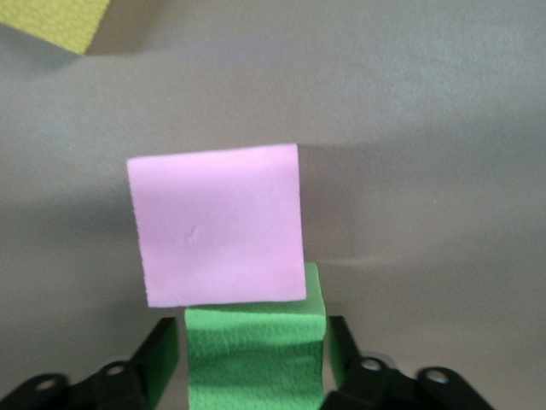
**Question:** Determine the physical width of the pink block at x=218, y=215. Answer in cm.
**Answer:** 5.8 cm

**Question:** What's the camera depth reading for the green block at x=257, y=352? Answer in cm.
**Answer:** 12.7 cm

